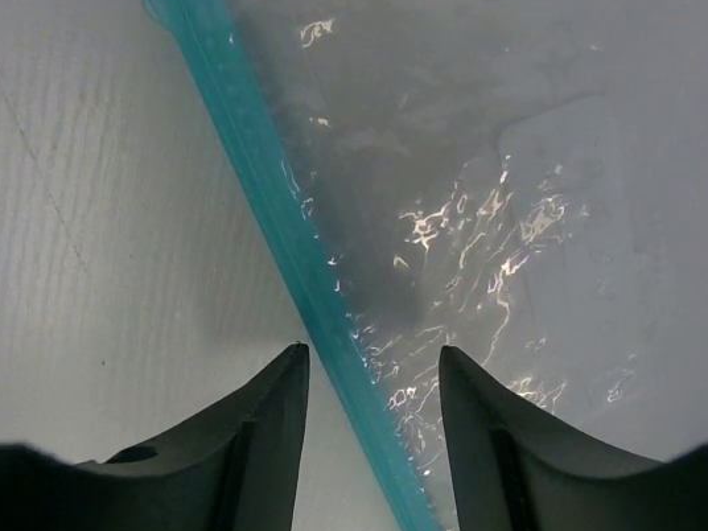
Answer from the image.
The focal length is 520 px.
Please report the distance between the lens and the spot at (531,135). The camera is 14.5cm from the spot at (531,135).
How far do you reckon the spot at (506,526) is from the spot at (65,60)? Close to 13.5cm.
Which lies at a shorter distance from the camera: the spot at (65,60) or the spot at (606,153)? The spot at (65,60) is closest.
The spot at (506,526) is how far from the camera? Maybe 6.9cm.
